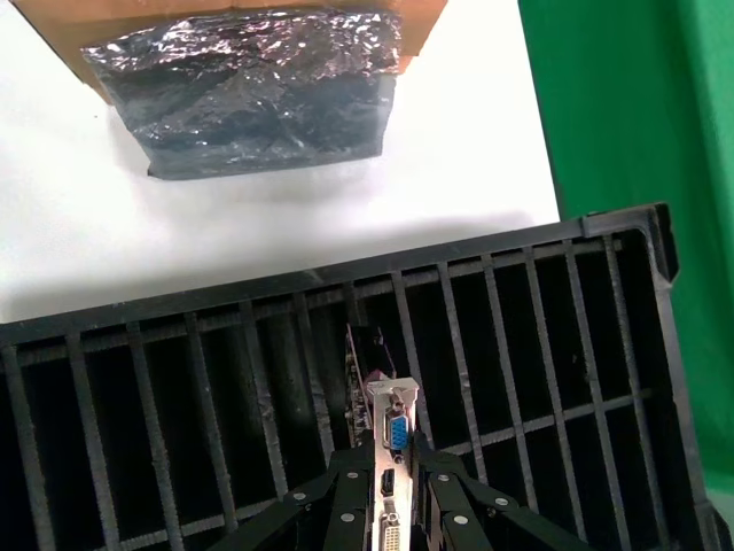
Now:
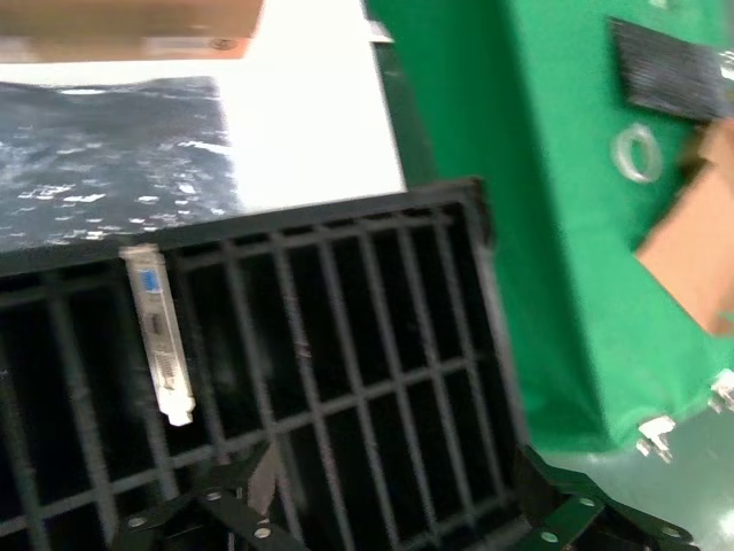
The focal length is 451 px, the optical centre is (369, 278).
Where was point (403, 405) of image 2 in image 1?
[562, 440]
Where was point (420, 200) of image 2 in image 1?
[595, 227]
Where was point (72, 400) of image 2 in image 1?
[263, 417]
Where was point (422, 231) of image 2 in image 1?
[590, 257]
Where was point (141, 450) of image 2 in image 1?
[312, 463]
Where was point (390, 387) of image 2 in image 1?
[550, 421]
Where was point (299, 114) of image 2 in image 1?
[451, 127]
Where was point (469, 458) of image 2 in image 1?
[630, 501]
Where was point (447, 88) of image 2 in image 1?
[595, 81]
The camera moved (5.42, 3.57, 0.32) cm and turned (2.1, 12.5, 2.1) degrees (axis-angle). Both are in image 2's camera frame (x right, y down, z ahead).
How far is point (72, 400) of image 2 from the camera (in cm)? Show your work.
In image 1: (263, 417)
Lens distortion: small
Without the rotation = (263, 417) rotated by (-2.1, -12.5, -2.1) degrees = (156, 453)
Disparity in x = 156 - 72 = 84 px
Pixels from centre = 156 - 369 = -213 px
Depth = (focal length * move right - pixels from centre * move ahead) / disparity = (451 * 5.42 - (-213) * 0.32) / 84 = (2444.42 - (-68.16)) / 84 = 2512.58 / 84 = 29.9 cm
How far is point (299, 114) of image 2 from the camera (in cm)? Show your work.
In image 1: (451, 127)
Lens distortion: small
Without the rotation = (451, 127) rotated by (-2.1, -12.5, -2.1) degrees = (346, 146)
Disparity in x = 346 - 299 = 47 px
Pixels from centre = 346 - 369 = -23 px
Depth = (focal length * move right - pixels from centre * move ahead) / disparity = (451 * 5.42 - (-23) * 0.32) / 47 = (2444.42 - (-7.36)) / 47 = 2451.78 / 47 = 52.2 cm
